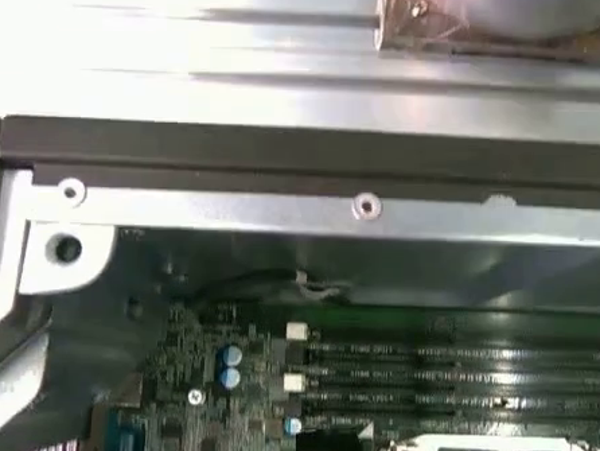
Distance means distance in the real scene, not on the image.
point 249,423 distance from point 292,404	2.7 centimeters
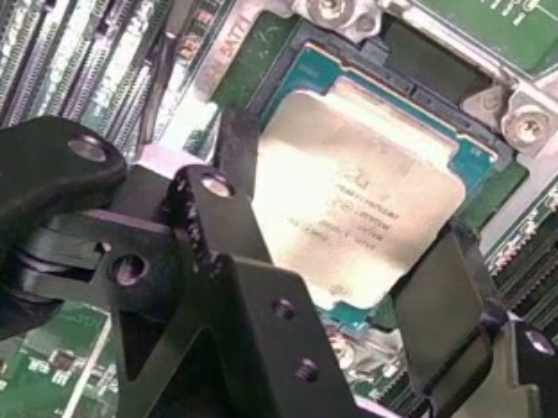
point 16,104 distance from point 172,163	4.2 centimeters
